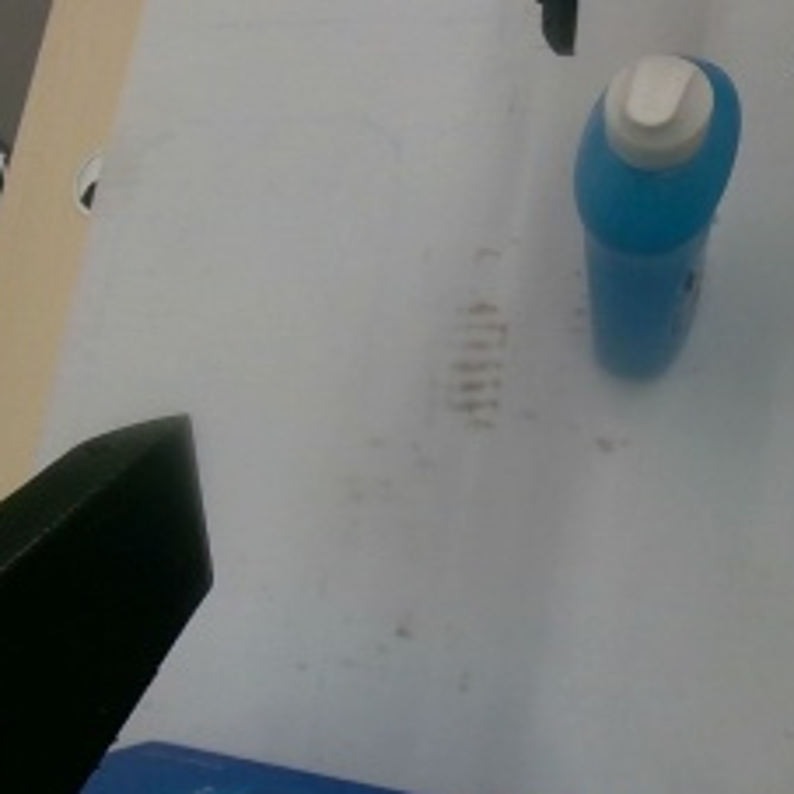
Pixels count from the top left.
To be at the cap near (659, 96), must the box near (166, 792) go farther from the camera or closer to it?

Closer

What camera-frame translation would place the blue bottle near (655, 162) exactly where the box near (166, 792) is (left/right, up/down, forward/back)? [inches]

7.5 inches to the left, then 9.5 inches down, then 3.8 inches forward

right or left: where does the cap near (659, 96) have to go to get to the box near (166, 792)?

Left

I need to know whether the cap near (659, 96) is too wide for fingers that open to 3 inches. Is it? (yes/no)

No

For the cap near (659, 96) to reach the box near (166, 792), which vertical direction in the image does it need to move?

Down

